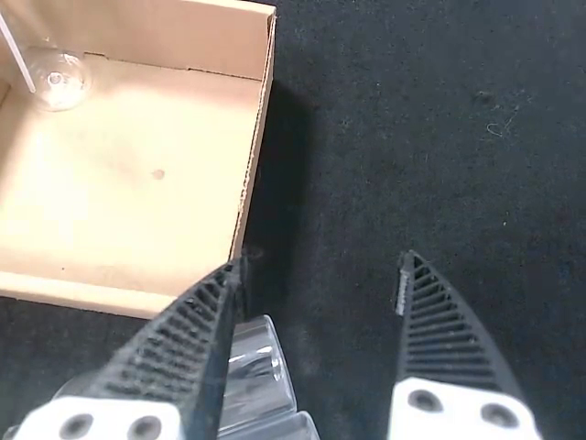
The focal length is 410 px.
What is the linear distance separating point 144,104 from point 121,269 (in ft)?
0.325

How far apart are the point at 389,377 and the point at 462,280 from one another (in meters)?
0.062

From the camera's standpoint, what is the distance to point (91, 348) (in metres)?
0.199

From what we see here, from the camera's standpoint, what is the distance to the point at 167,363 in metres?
0.089

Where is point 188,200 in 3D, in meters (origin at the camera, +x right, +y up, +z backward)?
(-0.054, 0.008, -0.225)

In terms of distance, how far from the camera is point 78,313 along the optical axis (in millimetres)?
204

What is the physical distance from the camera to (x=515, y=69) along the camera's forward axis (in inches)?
10.22

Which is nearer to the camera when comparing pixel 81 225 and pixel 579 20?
pixel 81 225

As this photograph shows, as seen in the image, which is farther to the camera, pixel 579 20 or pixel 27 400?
pixel 579 20

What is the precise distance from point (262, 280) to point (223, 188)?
0.055m

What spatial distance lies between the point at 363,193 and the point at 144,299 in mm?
127

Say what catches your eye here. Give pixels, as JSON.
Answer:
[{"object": "box", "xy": [261, 120]}]

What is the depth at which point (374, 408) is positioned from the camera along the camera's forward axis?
0.193 m

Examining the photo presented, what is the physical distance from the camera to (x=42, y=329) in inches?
7.92

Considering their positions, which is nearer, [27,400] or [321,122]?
[27,400]

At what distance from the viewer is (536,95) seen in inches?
9.96

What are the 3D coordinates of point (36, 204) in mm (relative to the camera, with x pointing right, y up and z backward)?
(-134, 5, -222)

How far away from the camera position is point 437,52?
263 mm
